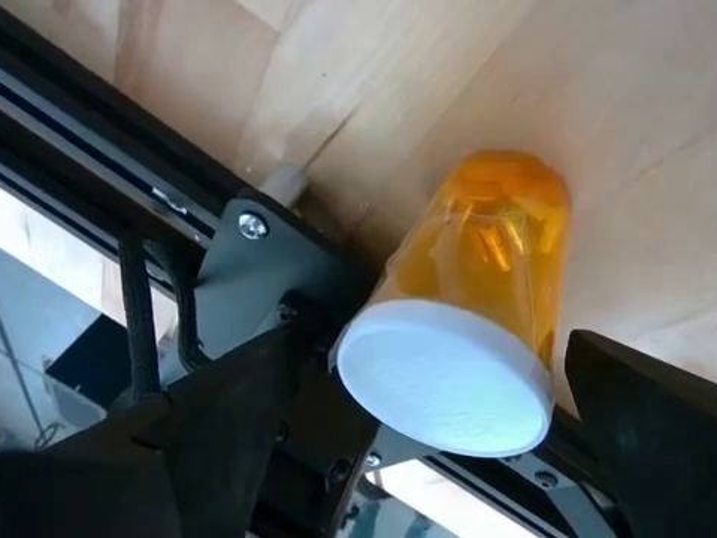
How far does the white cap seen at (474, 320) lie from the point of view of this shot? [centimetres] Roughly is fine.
approx. 9 centimetres
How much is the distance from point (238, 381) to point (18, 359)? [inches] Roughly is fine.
approx. 145 inches
